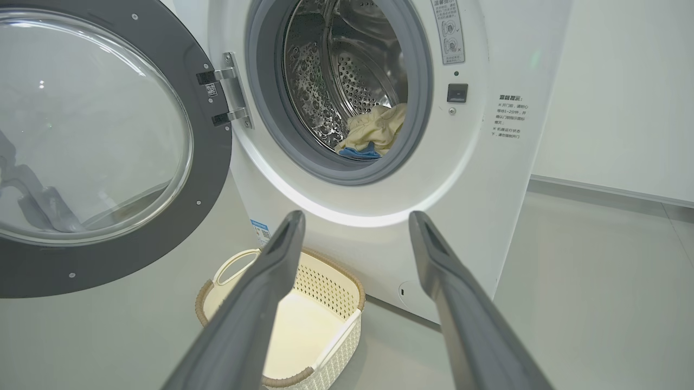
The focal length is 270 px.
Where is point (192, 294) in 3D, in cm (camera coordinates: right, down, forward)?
(-41.1, 20.9, 70.7)

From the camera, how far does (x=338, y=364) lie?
1.523 ft

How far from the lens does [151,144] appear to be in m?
0.43

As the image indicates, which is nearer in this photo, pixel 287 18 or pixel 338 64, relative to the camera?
pixel 287 18

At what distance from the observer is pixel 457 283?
0.08 m

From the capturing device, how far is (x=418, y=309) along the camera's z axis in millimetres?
562

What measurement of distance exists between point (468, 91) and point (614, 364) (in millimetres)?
579

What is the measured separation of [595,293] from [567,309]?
96 mm

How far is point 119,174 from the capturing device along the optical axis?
0.41 metres

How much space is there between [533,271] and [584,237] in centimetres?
23.9

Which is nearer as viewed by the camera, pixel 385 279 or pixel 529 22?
pixel 529 22

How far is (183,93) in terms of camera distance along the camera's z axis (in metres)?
0.44

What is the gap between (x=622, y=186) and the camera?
774 mm

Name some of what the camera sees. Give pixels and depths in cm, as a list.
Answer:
- white wall (623,81): 65.5 cm

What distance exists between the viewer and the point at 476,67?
29.6 cm

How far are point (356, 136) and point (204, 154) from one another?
0.31 meters

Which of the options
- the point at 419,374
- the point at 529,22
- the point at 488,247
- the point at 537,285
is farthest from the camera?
the point at 537,285

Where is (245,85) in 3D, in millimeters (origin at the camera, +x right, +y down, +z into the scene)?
(-187, -245, 491)
